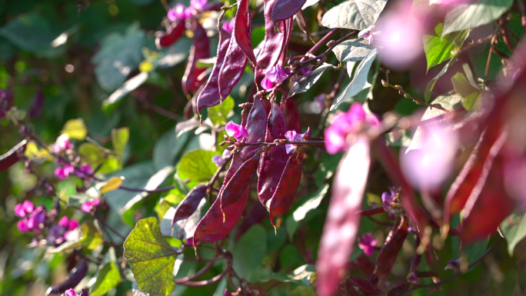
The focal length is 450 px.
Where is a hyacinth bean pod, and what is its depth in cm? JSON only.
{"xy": [236, 208], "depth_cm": 31.3}
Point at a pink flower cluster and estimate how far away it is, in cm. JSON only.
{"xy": [347, 127], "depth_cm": 20.6}
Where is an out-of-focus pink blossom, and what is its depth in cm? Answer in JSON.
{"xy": [431, 158], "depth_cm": 19.4}
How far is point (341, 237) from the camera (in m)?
0.19
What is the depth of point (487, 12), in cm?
24.2
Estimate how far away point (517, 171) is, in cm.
19.2
